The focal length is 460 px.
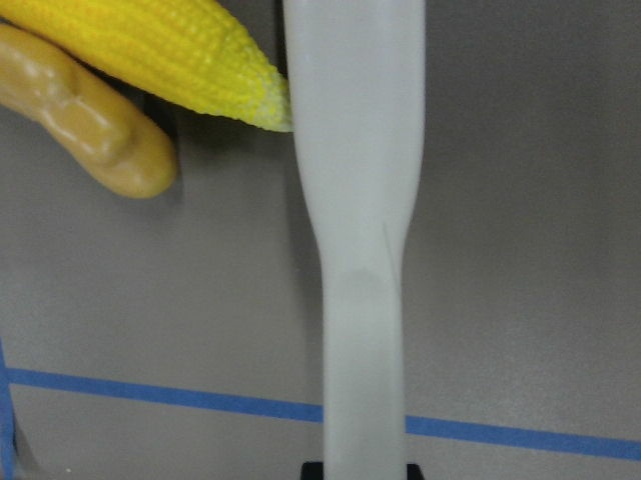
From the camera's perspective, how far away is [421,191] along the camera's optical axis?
7.79 inches

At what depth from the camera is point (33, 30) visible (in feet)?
0.557

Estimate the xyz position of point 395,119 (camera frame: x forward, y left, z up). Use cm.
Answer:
(11.7, -1.9, 3.0)

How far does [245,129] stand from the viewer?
204 mm

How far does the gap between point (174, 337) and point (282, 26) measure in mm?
158

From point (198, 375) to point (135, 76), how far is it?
14.9 centimetres

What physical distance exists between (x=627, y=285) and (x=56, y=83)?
0.775ft

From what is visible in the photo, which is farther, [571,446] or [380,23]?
[571,446]

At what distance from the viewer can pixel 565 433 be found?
213 millimetres

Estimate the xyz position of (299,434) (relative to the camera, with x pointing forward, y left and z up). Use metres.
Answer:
(0.239, 0.011, -0.101)

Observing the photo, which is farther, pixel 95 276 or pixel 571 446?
pixel 95 276

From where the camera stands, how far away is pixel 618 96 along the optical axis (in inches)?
6.91

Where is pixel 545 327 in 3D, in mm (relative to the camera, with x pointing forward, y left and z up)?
(203, -98, -39)

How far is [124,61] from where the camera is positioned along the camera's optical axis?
0.166m

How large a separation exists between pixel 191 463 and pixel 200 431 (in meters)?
0.023

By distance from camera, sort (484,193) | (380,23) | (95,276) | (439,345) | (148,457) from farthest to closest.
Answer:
(148,457), (95,276), (439,345), (484,193), (380,23)

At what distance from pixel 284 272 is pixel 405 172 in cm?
11.0

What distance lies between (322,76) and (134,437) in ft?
0.765

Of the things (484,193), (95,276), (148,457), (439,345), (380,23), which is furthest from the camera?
(148,457)

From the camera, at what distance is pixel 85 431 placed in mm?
264

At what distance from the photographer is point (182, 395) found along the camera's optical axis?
0.806ft

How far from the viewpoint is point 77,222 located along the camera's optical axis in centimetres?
23.1

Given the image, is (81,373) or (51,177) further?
(81,373)
